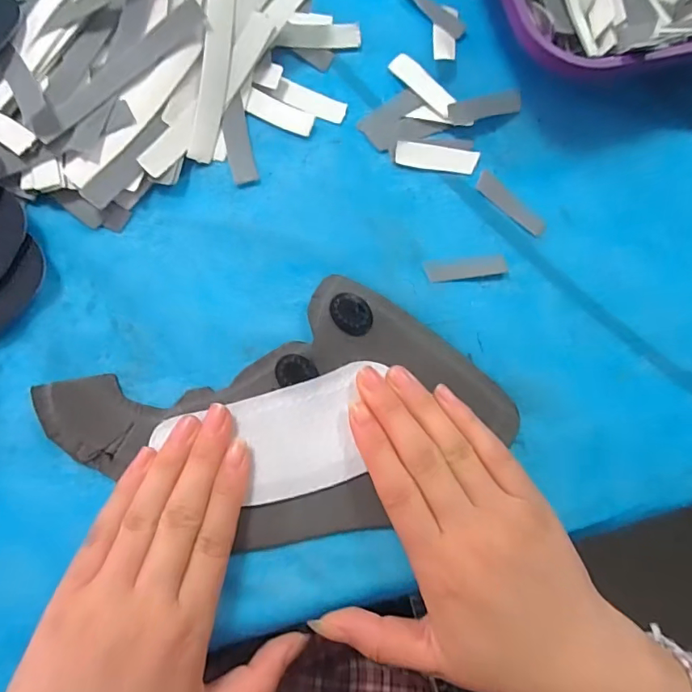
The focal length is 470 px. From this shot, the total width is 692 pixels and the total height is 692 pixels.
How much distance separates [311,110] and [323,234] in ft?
0.237

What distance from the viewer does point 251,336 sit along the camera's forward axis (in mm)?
248

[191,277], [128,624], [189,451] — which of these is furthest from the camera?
[191,277]

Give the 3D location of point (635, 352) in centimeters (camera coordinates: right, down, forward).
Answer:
(16.2, 0.3, 26.4)

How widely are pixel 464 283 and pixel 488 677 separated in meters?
0.187

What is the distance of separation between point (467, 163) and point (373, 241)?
73 millimetres

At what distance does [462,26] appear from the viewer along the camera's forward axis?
0.271 metres

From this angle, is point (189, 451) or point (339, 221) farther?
point (339, 221)

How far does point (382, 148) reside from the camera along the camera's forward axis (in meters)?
0.264

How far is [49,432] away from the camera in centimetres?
22.7

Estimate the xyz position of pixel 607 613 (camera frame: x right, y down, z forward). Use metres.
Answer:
(0.118, 0.121, 0.212)

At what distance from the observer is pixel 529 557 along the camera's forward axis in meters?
0.210

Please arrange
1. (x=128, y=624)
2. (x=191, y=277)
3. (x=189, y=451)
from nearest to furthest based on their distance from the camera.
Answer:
(x=128, y=624), (x=189, y=451), (x=191, y=277)

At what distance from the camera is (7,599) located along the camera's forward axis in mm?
218

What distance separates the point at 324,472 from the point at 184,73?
216 millimetres

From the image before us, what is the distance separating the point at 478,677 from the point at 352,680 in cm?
12.8

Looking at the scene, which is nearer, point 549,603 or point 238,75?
point 549,603

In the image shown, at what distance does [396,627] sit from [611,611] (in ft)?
0.321

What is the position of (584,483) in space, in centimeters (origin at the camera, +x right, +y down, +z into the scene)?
(12.3, 7.1, 24.3)

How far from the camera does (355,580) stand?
0.759 ft

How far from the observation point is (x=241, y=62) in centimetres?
24.9

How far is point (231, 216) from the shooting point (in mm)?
252
